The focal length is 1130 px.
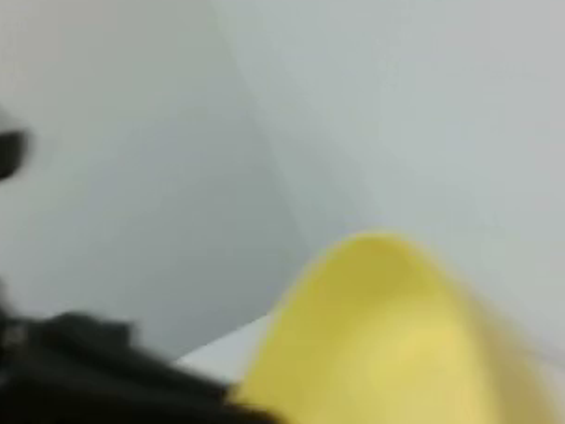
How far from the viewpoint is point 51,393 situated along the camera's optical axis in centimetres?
27.2

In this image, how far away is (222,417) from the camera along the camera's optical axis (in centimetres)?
27.1

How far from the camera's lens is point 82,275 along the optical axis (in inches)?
46.67

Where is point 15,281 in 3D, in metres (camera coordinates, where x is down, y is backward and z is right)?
(0.071, -1.156, -0.275)

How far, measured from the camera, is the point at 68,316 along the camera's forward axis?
0.301m

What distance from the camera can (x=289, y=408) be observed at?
27.5 centimetres

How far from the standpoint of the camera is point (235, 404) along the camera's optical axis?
277 mm

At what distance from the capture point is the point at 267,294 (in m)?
1.288

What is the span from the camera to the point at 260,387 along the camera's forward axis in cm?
28.1

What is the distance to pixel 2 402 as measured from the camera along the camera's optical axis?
10.70 inches

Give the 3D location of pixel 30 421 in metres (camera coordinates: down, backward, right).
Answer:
(0.051, -0.274, -0.062)

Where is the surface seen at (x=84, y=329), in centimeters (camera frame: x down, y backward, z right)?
(3.1, -29.6, -5.2)
